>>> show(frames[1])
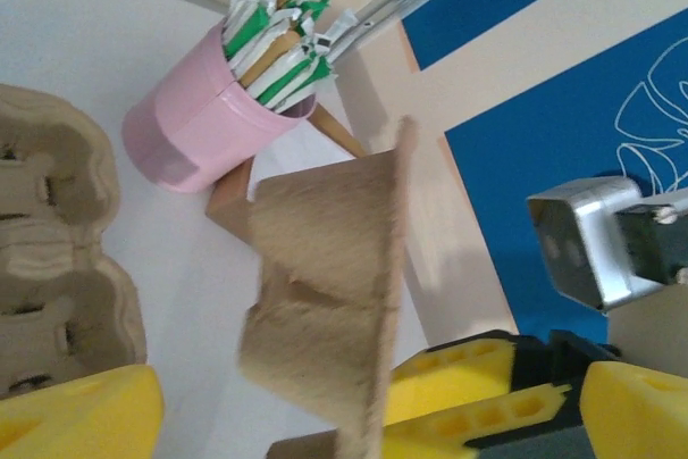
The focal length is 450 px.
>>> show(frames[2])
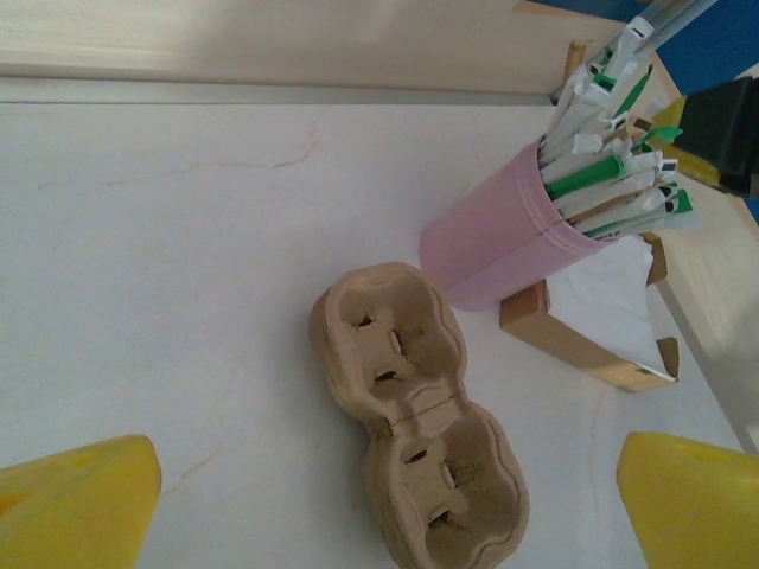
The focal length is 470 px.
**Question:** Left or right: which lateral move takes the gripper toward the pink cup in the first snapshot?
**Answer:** Left.

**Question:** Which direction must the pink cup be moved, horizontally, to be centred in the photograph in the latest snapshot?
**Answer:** Left.

